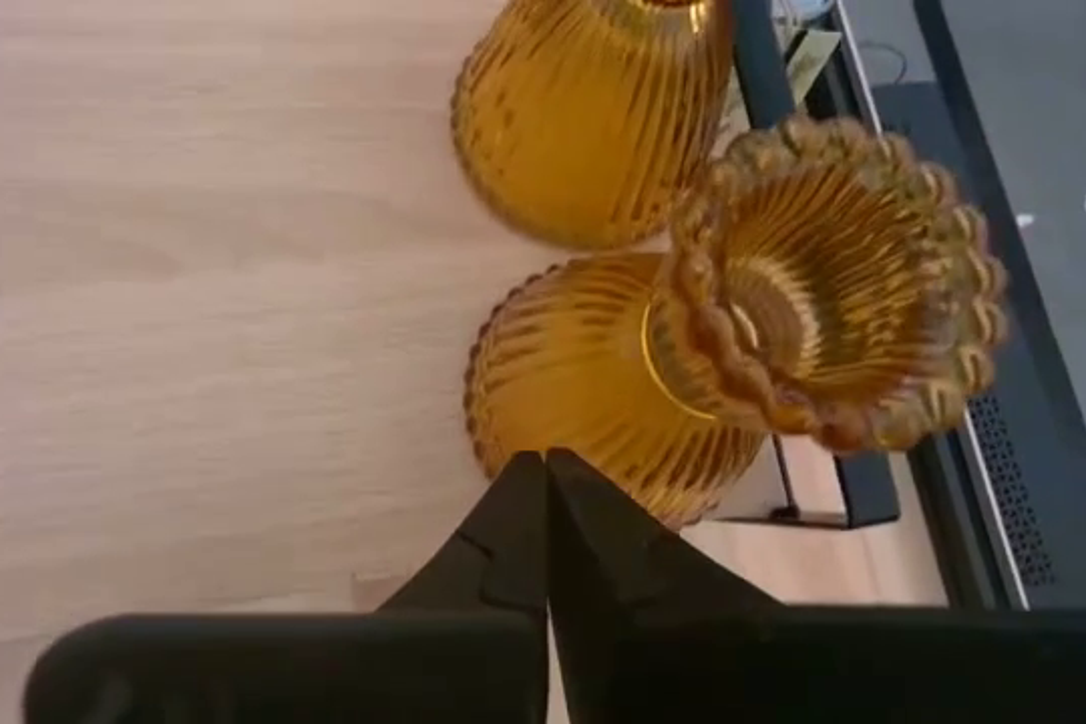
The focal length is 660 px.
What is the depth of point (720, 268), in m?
0.089
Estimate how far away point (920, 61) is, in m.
1.411
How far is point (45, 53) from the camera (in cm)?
16.1
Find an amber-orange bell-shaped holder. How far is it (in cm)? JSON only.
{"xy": [811, 320], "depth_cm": 9.4}
